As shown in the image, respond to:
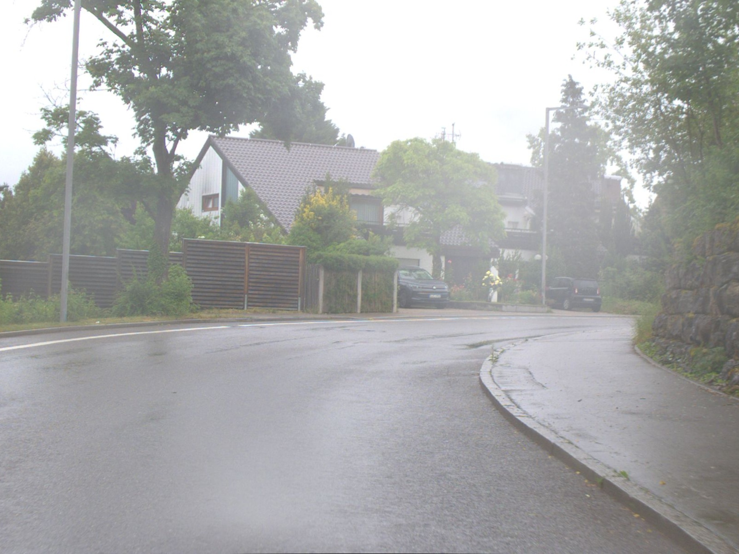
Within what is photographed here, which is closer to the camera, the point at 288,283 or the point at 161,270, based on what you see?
the point at 161,270

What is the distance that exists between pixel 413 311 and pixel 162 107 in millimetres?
14556

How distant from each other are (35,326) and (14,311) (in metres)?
1.74

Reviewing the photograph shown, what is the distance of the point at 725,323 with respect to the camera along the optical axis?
814 inches

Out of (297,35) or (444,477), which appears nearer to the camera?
(444,477)

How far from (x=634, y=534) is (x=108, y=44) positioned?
34.7 meters

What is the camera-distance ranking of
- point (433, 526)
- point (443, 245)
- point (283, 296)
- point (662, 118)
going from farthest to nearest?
point (443, 245) > point (283, 296) > point (662, 118) > point (433, 526)

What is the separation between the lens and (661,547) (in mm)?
8323

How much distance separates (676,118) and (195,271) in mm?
17026

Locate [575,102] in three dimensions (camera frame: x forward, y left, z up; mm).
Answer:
(77091, -10036, 8461)

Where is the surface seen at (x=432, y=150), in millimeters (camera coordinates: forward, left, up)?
(65175, -2576, 5160)

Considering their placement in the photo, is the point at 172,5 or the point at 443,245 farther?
the point at 443,245

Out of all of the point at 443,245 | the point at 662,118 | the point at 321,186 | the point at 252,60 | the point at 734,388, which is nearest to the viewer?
the point at 734,388

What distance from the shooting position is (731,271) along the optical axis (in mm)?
21103

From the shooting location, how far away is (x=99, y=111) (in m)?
40.3

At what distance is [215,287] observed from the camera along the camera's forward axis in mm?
47673

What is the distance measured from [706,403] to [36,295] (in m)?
23.4

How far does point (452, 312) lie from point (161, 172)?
663 inches

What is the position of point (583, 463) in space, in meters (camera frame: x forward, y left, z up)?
(11.76, -1.59, -1.37)

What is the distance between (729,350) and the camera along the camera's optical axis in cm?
1933

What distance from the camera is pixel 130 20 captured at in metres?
39.0

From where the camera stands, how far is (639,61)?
109 ft

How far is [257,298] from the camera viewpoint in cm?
4835
